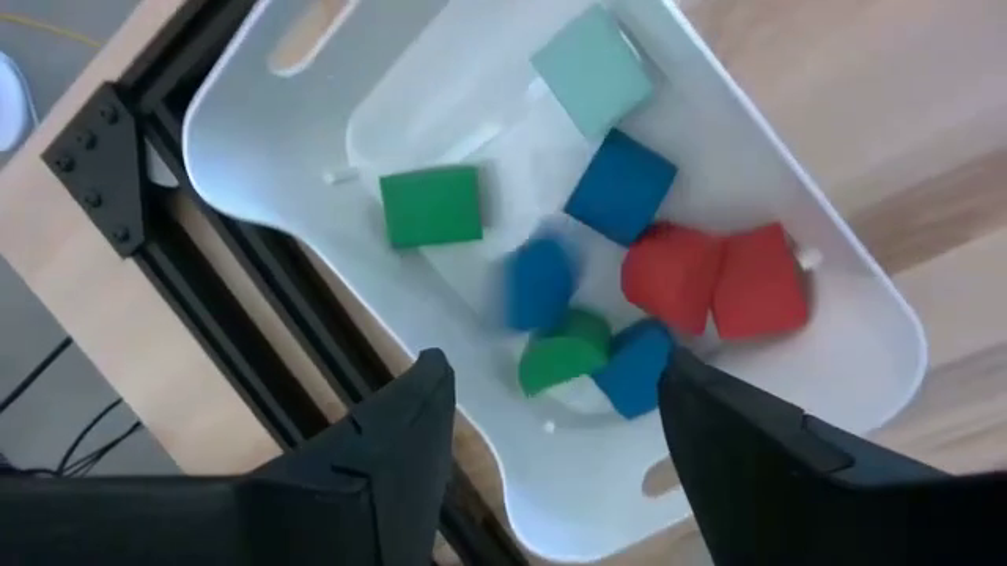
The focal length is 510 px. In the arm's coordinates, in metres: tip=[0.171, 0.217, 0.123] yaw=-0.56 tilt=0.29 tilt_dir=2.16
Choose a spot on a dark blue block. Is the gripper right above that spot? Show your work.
Dark blue block: at (540, 266)
Where the gripper would land: (604, 270)
Gap right in the image: about -0.026 m
Gap up in the image: about 0.004 m
Image right, in the arm's axes = (cos(yaw), sin(yaw)) = (cos(-0.56), sin(-0.56)) = (0.847, -0.531)
Image up, in the arm's axes = (-sin(yaw), cos(yaw)) = (0.531, 0.847)
Move = gap right * image right + gap up * image up = -0.026 * (0.847, -0.531) + 0.004 * (0.531, 0.847) = (-0.020, 0.017) m
Target = tip + move = (0.171, 0.217) + (-0.020, 0.017) = (0.151, 0.234) m
Distance to move = sqrt((-0.020)^2 + 0.017^2) = 0.026 m
Lined up (within 0.02 m)? 0.026 >= 0.02, so no
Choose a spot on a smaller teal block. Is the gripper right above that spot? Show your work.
Smaller teal block: at (589, 68)
Where the gripper would land: (604, 270)
Gap right in the image: about -0.008 m
Gap up in the image: about 0.081 m
Image right, in the arm's axes = (cos(yaw), sin(yaw)) = (cos(-0.56), sin(-0.56)) = (0.847, -0.531)
Image up, in the arm's axes = (-sin(yaw), cos(yaw)) = (0.531, 0.847)
Move = gap right * image right + gap up * image up = -0.008 * (0.847, -0.531) + 0.081 * (0.531, 0.847) = (0.036, 0.073) m
Target = tip + move = (0.171, 0.217) + (0.036, 0.073) = (0.207, 0.290) m
Distance to move = sqrt(0.036^2 + 0.073^2) = 0.081 m
Lined up (within 0.02 m)? 0.081 >= 0.02, so no
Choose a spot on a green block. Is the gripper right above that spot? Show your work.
Green block: at (431, 195)
Where the gripper would land: (604, 270)
Gap right in the image: about -0.071 m
Gap up in the image: about 0.034 m
Image right, in the arm's axes = (cos(yaw), sin(yaw)) = (cos(-0.56), sin(-0.56)) = (0.847, -0.531)
Image up, in the arm's axes = (-sin(yaw), cos(yaw)) = (0.531, 0.847)
Move = gap right * image right + gap up * image up = -0.071 * (0.847, -0.531) + 0.034 * (0.531, 0.847) = (-0.042, 0.066) m
Target = tip + move = (0.171, 0.217) + (-0.042, 0.066) = (0.129, 0.283) m
Distance to move = sqrt((-0.042)^2 + 0.066^2) = 0.078 m
Lined up (within 0.02 m)? 0.078 >= 0.02, so no
